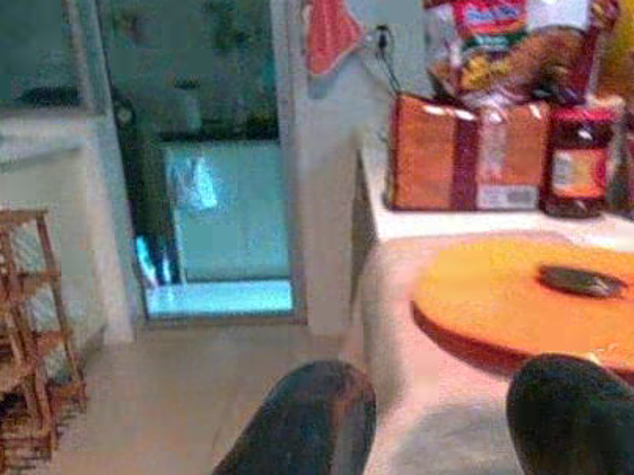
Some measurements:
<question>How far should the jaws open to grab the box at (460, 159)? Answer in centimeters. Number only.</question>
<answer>9.8</answer>
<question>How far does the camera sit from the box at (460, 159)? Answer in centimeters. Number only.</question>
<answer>66.8</answer>
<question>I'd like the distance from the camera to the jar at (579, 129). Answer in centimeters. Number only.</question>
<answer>62.7</answer>
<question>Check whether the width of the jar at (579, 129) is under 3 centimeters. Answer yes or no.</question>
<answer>no</answer>
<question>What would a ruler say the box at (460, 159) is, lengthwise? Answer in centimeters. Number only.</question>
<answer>16.1</answer>
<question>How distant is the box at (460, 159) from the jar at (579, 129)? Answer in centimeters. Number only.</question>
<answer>12.2</answer>
